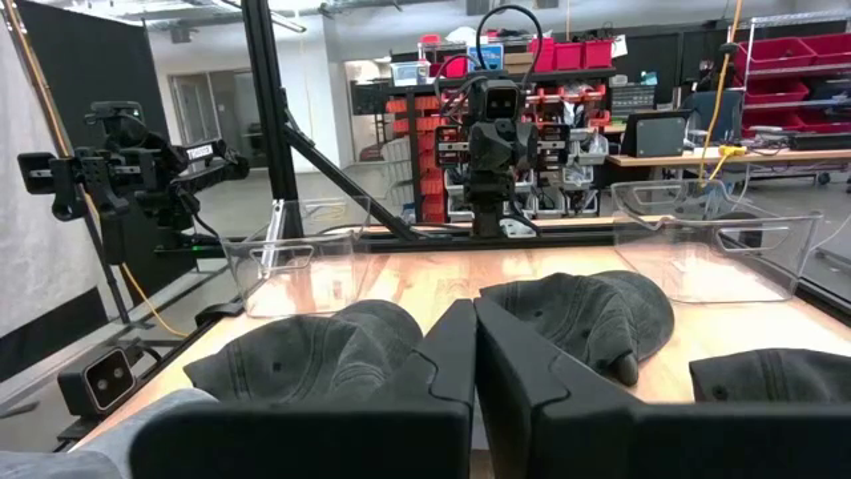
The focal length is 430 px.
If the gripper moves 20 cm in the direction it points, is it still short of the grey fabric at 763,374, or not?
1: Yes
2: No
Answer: 2: No
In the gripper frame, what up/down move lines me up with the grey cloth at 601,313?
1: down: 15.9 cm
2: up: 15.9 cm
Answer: 1: down: 15.9 cm
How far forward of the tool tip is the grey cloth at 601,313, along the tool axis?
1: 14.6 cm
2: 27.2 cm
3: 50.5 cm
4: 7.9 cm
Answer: 2: 27.2 cm
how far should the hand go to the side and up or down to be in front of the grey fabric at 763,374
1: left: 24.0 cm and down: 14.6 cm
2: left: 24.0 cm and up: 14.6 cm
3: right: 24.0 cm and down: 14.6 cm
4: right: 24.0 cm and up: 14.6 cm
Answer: 3: right: 24.0 cm and down: 14.6 cm
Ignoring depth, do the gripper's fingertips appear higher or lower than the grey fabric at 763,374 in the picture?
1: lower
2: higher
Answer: 2: higher
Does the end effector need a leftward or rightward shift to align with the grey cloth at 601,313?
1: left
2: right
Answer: 2: right
